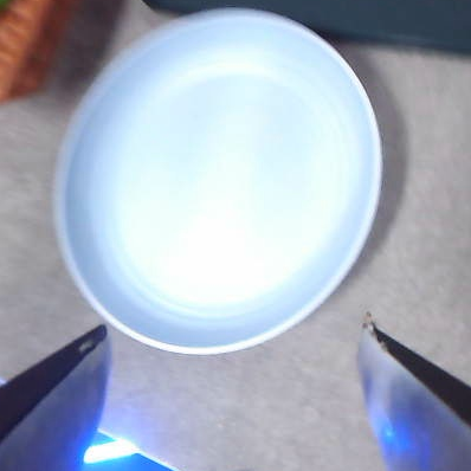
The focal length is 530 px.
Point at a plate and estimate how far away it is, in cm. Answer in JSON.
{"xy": [217, 178], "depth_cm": 33.1}
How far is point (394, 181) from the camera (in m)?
0.29
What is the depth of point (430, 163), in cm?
28.8
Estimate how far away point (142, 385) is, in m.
0.33
